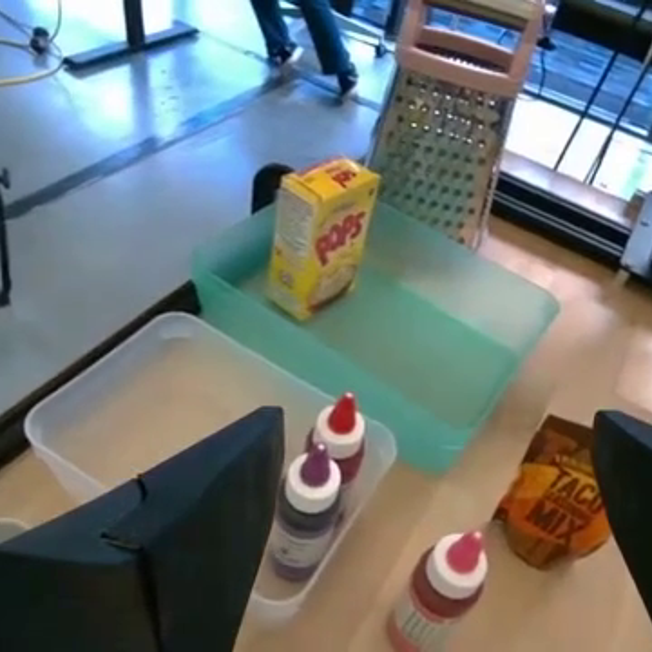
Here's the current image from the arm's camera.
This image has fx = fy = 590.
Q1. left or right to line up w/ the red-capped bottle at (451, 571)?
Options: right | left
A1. right

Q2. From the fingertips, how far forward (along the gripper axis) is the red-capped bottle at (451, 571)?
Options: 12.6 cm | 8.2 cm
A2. 12.6 cm

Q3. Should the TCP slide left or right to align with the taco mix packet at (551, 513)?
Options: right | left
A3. right

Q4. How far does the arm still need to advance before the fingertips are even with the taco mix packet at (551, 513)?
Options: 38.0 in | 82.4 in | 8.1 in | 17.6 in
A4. 8.1 in

